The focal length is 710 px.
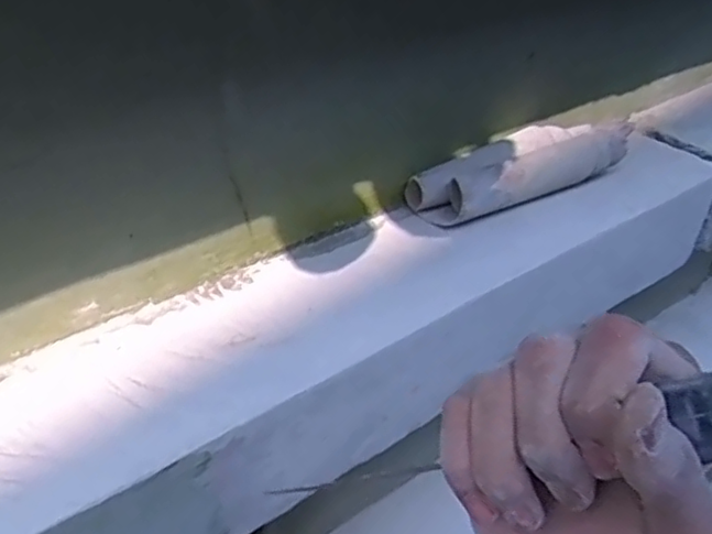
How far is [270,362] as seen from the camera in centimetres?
31.4

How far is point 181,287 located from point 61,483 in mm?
111

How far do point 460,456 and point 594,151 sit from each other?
0.868 feet

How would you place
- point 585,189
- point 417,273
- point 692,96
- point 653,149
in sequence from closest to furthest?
1. point 417,273
2. point 585,189
3. point 653,149
4. point 692,96

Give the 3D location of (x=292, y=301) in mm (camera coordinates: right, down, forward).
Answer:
(-31, 17, 348)

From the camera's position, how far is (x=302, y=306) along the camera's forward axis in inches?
13.56

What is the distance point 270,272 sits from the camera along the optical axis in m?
0.364

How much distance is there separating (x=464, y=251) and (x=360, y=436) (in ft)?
0.366

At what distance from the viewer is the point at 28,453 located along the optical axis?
270 mm

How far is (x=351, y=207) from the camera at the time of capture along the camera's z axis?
15.37 inches

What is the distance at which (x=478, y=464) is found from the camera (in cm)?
22.0

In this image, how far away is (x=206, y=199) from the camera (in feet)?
1.077

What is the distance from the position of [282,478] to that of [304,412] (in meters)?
0.037

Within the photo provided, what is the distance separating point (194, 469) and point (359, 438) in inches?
3.84

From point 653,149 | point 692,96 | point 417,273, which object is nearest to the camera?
point 417,273

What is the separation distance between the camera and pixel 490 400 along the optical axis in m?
0.223

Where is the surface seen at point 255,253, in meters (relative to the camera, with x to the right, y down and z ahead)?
(-0.051, -0.007, 0.364)

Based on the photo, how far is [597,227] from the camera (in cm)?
41.5

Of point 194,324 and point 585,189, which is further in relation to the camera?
point 585,189

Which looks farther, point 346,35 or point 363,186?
point 363,186

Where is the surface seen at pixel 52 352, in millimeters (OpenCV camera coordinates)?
(-131, 37, 311)

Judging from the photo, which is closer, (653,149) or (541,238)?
(541,238)

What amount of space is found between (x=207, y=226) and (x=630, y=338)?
0.663ft
